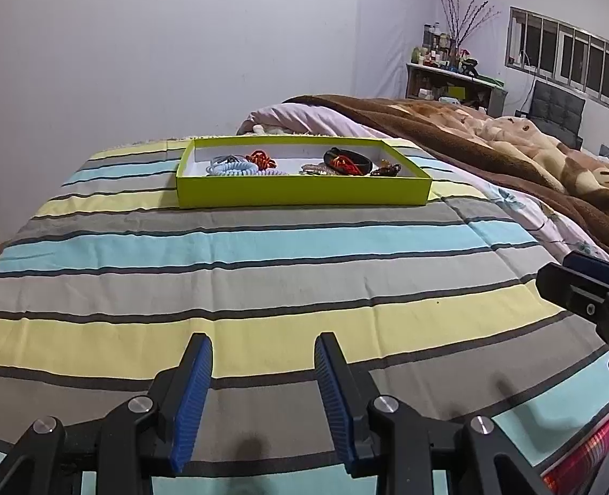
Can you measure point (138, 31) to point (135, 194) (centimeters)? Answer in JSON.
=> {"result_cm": 111.0}
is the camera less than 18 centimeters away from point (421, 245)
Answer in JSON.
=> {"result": false}
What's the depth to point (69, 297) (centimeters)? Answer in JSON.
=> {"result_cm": 19.5}
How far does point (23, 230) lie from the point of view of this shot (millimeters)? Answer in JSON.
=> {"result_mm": 258}
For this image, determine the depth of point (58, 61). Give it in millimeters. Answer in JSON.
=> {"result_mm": 812}
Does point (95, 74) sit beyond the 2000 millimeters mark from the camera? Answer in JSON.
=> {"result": false}
